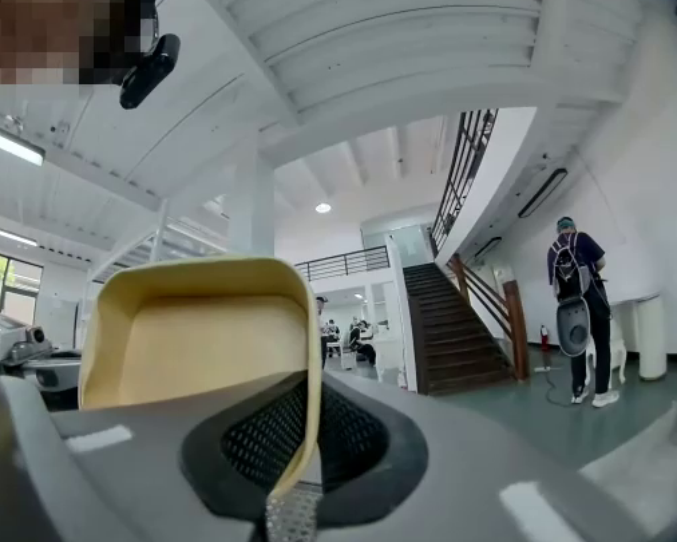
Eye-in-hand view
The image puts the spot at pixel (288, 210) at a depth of 8.09m.
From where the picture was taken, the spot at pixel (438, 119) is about 4.83m away.
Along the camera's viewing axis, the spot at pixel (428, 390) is 2.35m out.
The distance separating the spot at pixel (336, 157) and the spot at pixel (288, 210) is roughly 3.05m.
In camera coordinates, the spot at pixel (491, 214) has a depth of 2.83m.
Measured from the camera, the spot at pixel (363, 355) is 4.90m away.
